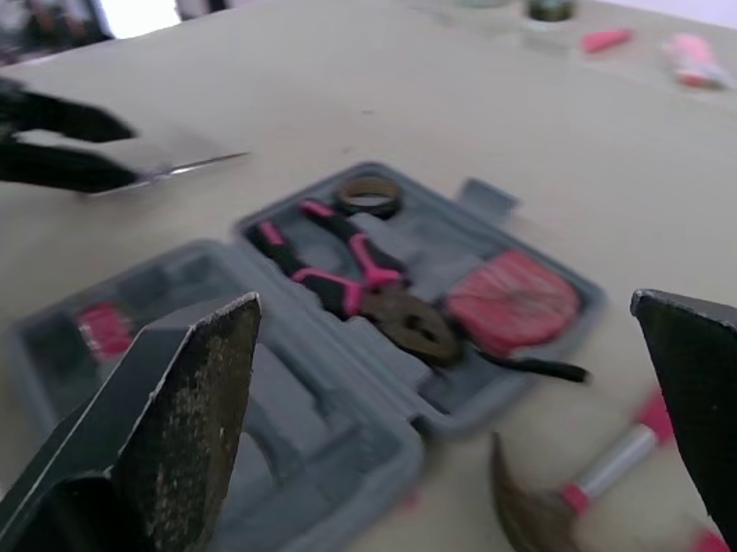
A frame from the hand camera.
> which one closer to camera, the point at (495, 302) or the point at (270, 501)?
point at (270, 501)
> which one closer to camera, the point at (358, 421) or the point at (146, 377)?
point at (146, 377)
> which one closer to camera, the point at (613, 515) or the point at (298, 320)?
point at (613, 515)
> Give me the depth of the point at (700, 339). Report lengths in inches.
3.1
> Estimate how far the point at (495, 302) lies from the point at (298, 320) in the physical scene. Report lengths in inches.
3.9
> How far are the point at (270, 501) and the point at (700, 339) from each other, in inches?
7.0
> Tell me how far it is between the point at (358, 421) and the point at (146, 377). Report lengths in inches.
7.1
